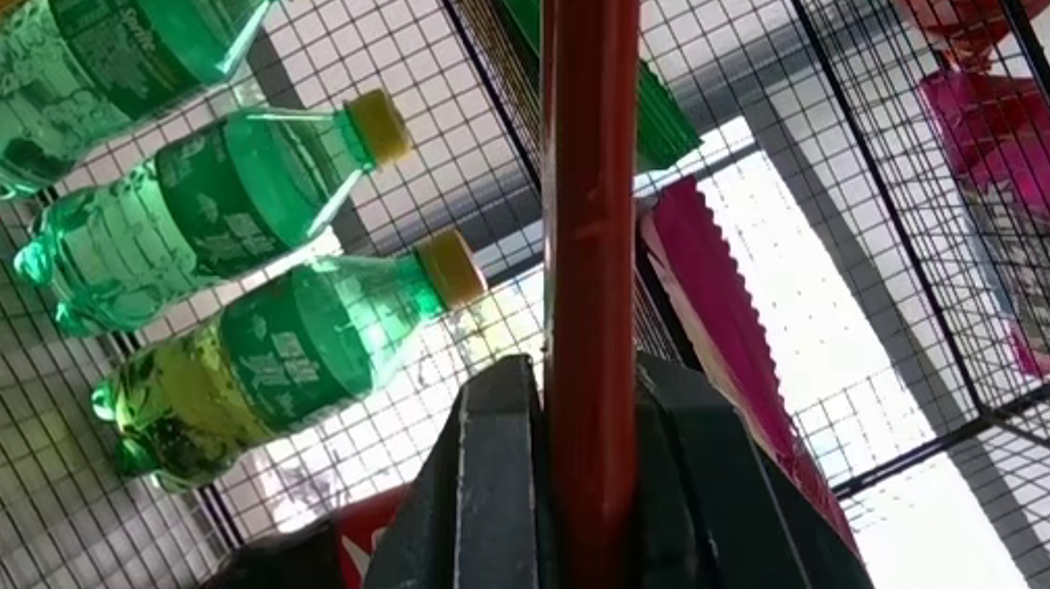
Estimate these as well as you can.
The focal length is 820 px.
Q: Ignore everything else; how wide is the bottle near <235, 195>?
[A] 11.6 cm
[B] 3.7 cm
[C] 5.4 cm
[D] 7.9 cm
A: [C]
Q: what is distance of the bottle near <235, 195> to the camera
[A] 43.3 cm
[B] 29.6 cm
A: [B]
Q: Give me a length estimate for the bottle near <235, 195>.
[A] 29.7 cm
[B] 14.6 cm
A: [B]
